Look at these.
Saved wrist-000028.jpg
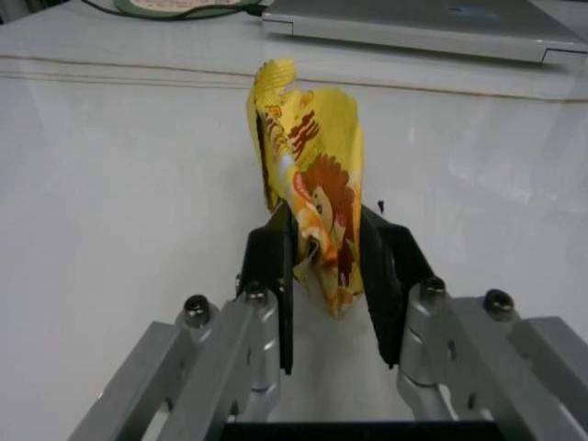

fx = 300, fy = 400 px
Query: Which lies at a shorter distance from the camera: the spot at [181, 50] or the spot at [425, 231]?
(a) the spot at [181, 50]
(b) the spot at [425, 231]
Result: b
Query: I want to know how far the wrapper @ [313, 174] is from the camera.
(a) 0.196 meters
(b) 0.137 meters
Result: b
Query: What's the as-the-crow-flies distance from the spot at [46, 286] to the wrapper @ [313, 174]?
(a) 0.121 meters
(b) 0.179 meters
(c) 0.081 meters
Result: a
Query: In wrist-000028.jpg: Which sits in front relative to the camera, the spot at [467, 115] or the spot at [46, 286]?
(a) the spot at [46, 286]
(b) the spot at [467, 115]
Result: a
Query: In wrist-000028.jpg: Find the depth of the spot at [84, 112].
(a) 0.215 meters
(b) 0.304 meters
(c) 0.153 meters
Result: a
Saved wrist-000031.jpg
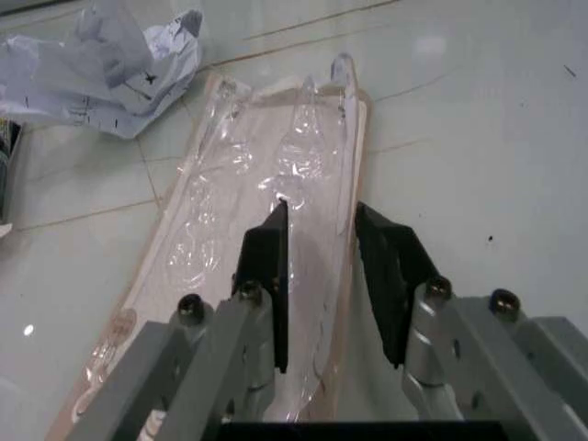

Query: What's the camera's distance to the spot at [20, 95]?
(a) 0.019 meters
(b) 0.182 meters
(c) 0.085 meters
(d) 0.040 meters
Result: b
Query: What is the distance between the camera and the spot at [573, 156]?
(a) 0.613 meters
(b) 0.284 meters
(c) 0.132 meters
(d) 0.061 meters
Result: c
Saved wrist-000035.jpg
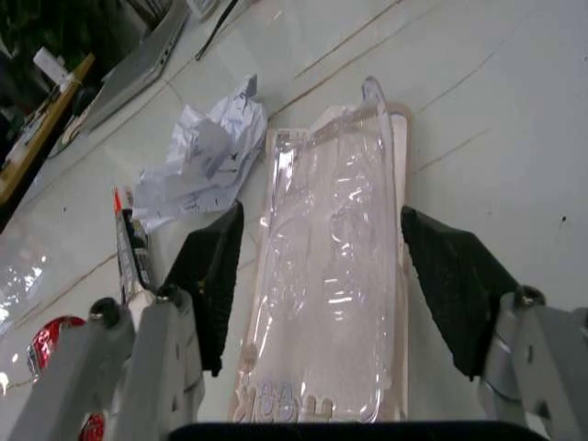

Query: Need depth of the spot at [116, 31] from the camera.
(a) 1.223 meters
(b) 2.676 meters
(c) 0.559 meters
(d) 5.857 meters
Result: b
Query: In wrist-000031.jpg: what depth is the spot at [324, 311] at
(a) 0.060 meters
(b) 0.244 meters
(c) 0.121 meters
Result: c
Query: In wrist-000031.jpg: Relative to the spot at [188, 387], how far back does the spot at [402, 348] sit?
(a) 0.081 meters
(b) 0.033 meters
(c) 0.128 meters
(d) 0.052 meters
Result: b
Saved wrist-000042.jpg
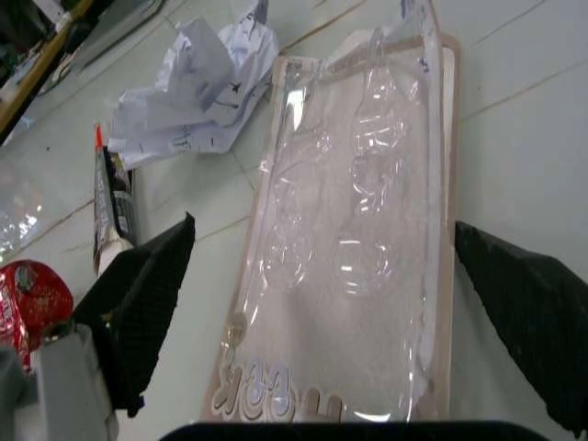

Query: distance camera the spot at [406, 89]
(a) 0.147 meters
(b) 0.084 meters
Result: a
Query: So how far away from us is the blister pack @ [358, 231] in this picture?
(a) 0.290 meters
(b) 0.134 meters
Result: b
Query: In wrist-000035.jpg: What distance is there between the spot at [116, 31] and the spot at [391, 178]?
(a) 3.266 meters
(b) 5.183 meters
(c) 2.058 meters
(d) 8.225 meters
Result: a
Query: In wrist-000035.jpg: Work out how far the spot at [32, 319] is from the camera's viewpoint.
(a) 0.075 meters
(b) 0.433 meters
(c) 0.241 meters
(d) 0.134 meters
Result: b
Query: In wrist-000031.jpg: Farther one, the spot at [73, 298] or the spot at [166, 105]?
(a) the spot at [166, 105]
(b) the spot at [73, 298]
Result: a
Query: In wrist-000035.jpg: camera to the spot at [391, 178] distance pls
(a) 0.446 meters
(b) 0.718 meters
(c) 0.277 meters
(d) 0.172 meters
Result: d
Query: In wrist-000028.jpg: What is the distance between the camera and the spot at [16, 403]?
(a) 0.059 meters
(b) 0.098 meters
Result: b
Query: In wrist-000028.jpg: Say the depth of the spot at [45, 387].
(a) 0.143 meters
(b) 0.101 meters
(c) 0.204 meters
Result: b
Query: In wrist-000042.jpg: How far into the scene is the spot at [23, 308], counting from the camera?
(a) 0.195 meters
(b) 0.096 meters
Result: a
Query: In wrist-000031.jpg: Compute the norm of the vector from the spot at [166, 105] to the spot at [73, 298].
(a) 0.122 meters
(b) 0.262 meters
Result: a
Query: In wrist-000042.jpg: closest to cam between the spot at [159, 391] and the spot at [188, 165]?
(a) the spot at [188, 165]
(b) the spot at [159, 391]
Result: b
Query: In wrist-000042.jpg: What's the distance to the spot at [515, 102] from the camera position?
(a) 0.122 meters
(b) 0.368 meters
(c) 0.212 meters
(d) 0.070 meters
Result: a
